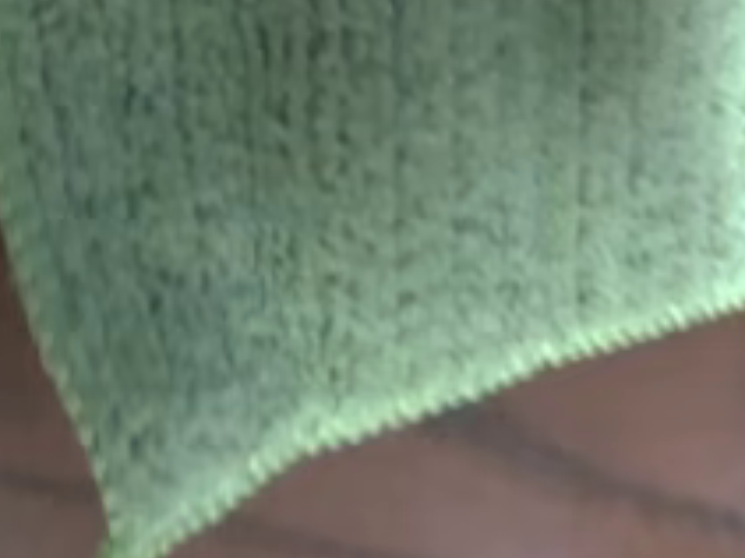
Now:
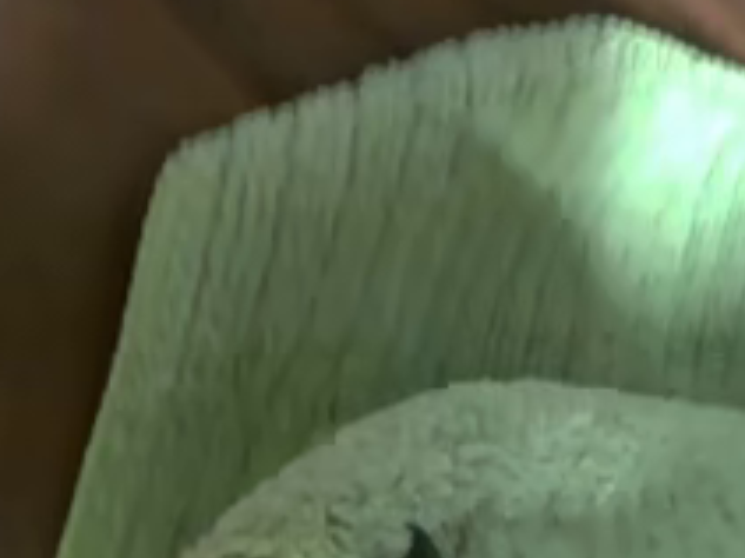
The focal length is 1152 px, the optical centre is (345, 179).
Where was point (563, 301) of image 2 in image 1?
out of view
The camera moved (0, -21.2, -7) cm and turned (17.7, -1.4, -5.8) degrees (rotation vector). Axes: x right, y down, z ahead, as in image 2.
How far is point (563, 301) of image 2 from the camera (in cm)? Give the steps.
Same point in image 1: out of view, so can't triangulate
Estimated depth ≈ 17.9 cm
